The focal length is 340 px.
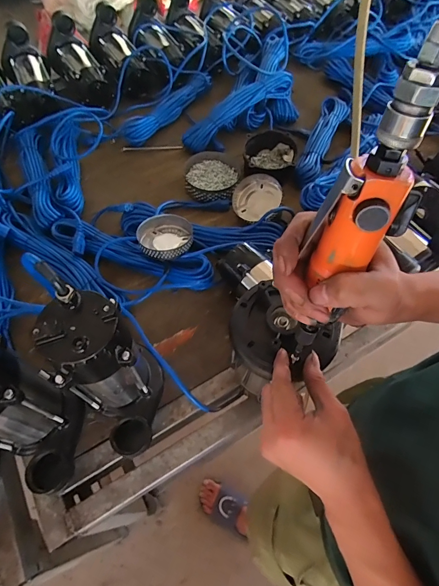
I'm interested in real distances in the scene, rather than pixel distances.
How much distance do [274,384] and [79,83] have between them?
3.287 ft

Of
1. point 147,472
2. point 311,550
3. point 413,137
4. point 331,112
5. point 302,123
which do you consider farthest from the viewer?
point 302,123

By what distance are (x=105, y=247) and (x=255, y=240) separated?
12.05 inches

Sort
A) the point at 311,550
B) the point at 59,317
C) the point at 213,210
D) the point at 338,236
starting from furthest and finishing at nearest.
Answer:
the point at 213,210 > the point at 311,550 > the point at 59,317 > the point at 338,236

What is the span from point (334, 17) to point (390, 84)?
1.275 ft

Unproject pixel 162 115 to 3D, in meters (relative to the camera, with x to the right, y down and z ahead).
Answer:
(-0.157, -0.488, 0.940)

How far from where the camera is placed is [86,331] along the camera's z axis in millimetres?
369

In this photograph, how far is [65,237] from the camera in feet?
2.309

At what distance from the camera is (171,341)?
0.629 metres

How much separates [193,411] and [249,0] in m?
1.360

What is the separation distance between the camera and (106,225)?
2.431 feet

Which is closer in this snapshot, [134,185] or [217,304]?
[217,304]

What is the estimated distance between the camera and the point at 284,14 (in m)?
1.182

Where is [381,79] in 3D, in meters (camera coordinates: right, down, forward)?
(0.490, -0.649, 1.035)

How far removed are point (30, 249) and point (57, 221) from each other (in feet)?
0.257

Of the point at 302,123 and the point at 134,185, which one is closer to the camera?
the point at 134,185

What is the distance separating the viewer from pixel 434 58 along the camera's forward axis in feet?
0.488

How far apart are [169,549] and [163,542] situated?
0.026m

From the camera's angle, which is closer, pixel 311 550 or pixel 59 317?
pixel 59 317

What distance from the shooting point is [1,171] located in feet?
2.683

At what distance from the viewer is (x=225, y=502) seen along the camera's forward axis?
113.4 cm

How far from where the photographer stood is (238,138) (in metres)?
0.942

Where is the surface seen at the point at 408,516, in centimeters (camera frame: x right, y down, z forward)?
(15.9, 18.7, 28.5)
